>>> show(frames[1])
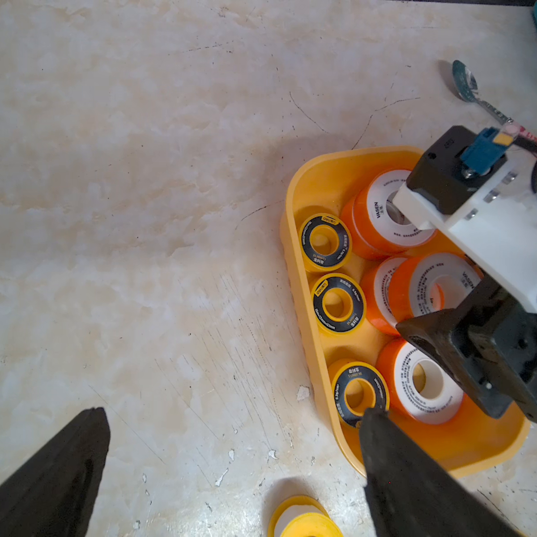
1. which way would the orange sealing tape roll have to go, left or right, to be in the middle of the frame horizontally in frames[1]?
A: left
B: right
A: left
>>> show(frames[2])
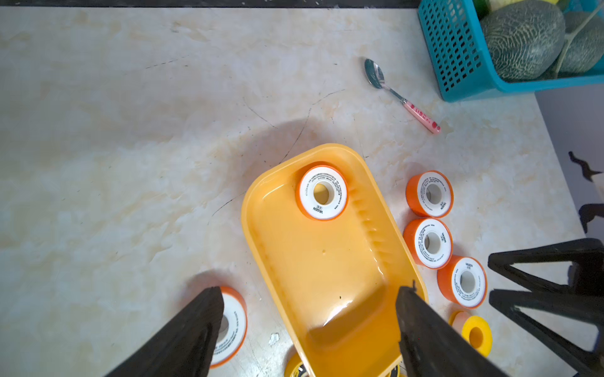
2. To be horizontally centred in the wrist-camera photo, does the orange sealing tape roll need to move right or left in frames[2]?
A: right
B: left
B: left
